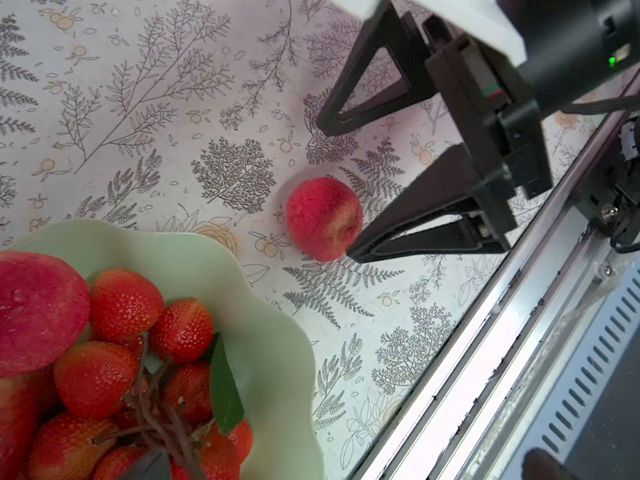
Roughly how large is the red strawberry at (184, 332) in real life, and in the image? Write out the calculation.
True size ≈ 3.2 cm
Opposite edges: (163, 313), (204, 351)
Size in pixels = √((204 - 163)² + (351 - 313)²) = 56 px
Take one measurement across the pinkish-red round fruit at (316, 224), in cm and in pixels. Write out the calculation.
True size ≈ 5.2 cm
Opposite edges: (299, 247), (347, 186)
Size in pixels = √((347 - 299)² + (247 - 186)²) = 78 px
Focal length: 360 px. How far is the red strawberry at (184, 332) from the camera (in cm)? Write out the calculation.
Distance from the camera = focal length · true size / size in pixels = 360 · 3.2 / 56 = 20.6 cm
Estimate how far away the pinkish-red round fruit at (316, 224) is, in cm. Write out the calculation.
Distance from the camera = focal length · true size / size in pixels = 360 · 5.2 / 78 = 24.0 cm
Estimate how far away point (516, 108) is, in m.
0.139
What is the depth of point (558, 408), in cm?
30.4
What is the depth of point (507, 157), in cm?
14.8
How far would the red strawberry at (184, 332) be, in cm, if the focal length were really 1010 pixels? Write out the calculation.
Distance from the camera = focal length · true size / size in pixels = 1010 · 3.2 / 56 = 57.7 cm
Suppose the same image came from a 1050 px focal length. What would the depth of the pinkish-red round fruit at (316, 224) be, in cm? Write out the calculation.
Distance from the camera = focal length · true size / size in pixels = 1050 · 5.2 / 78 = 70.0 cm
